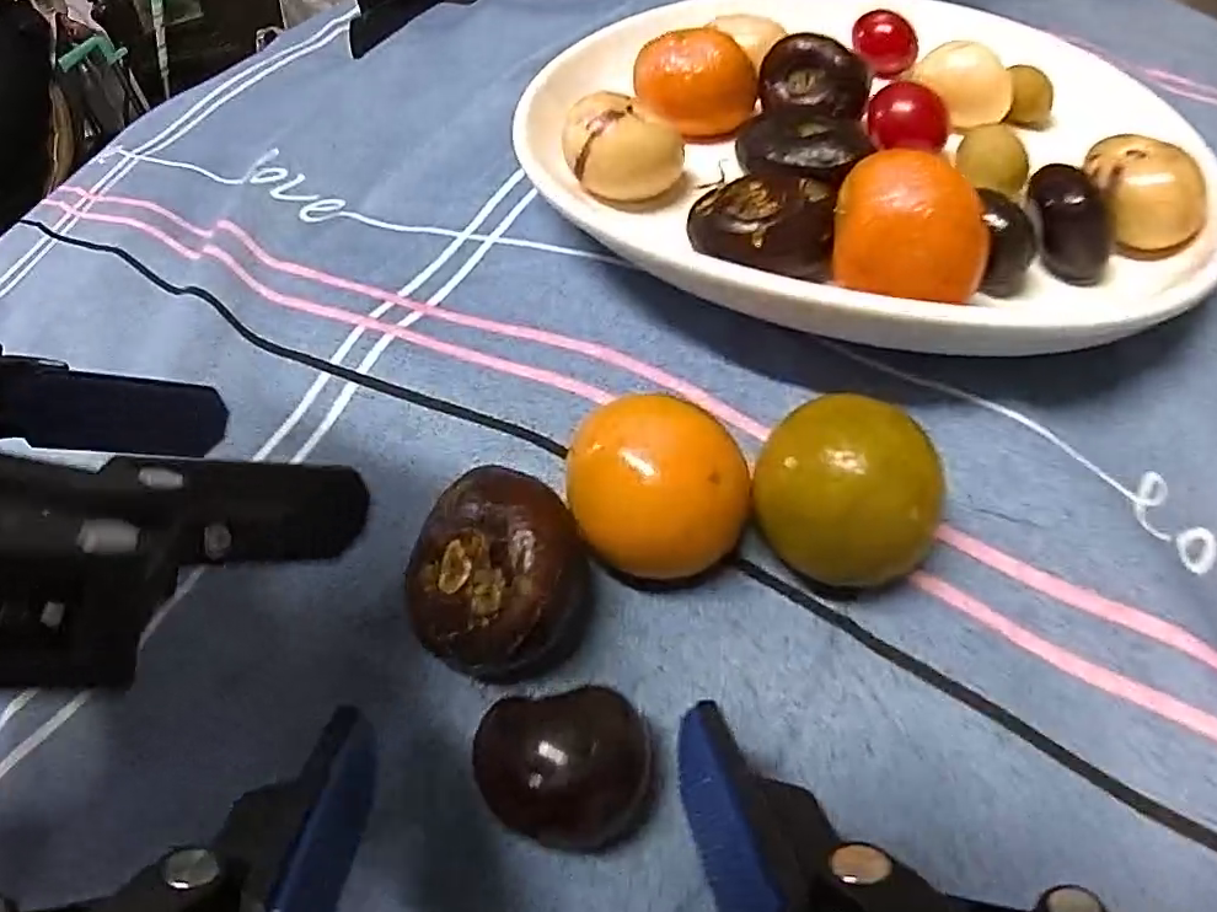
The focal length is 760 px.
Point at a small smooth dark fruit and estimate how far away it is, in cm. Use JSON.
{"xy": [564, 767], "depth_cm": 12.0}
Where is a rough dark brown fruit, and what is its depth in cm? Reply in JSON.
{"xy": [494, 570], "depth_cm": 14.2}
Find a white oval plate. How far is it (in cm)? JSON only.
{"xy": [907, 317], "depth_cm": 14.3}
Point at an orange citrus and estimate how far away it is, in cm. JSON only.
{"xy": [658, 487], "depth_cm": 14.1}
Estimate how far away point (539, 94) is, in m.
0.245
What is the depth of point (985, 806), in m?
0.115
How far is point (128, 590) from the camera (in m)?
0.079
